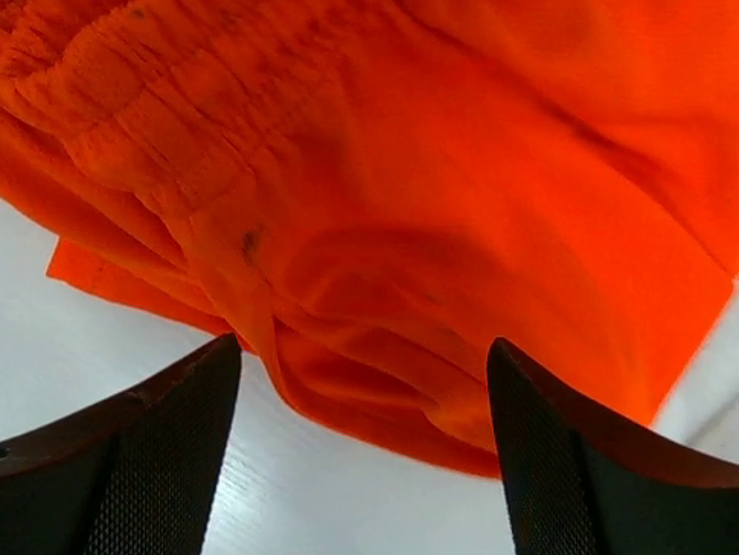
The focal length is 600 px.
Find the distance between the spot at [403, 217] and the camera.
Somewhere near 16.9 cm.
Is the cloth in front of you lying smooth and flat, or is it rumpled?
Rumpled, with folds and creases
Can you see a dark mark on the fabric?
Yes, there is a small dark mark on the fabric.
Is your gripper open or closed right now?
Open
